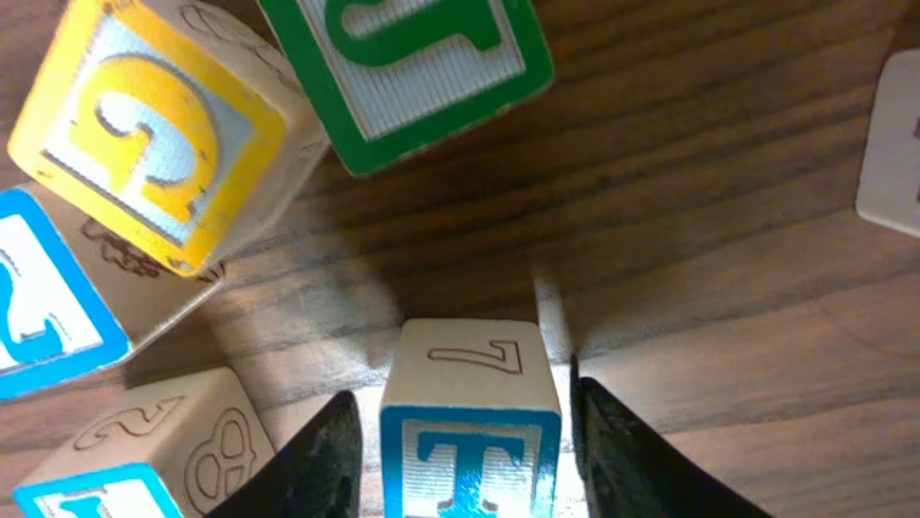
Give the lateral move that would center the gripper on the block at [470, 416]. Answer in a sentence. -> For the fingers to line up with the block at [470, 416], the hand should shift 0.1 inches right.
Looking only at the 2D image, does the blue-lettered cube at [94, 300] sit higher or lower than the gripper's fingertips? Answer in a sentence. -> The blue-lettered cube at [94, 300] is higher in the 2D image.
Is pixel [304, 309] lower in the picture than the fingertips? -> No.
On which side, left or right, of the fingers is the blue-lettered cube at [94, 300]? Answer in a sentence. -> With the gripper as reference, the blue-lettered cube at [94, 300] sits to the left.
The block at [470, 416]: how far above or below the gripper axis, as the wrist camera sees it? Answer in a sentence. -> The vertical component of the block at [470, 416]'s offset from the gripper axis, in the wrist image, is 0.7 inches up.
